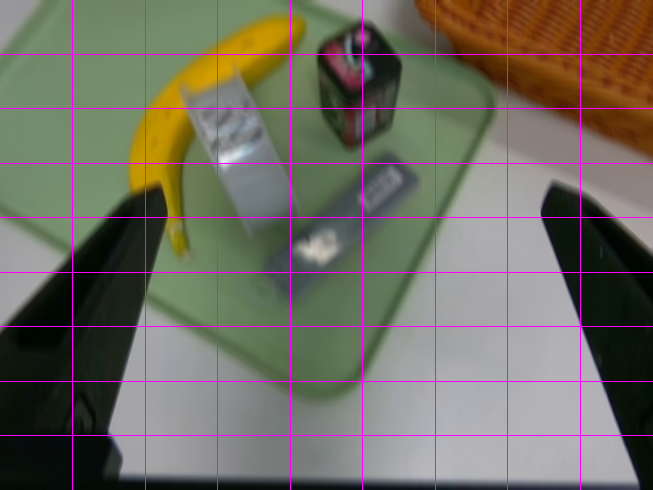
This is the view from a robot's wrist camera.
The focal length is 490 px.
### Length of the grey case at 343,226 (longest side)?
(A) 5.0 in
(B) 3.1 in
(A)

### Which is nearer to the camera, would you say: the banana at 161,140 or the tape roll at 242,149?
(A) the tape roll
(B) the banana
(A)

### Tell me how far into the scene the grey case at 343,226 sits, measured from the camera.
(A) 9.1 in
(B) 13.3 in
(B)

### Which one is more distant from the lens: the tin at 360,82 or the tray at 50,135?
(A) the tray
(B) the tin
(A)

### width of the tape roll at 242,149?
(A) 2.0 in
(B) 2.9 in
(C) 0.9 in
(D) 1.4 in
(D)

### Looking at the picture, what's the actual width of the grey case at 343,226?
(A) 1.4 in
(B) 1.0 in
(A)

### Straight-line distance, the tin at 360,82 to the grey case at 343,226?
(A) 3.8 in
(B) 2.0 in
(A)

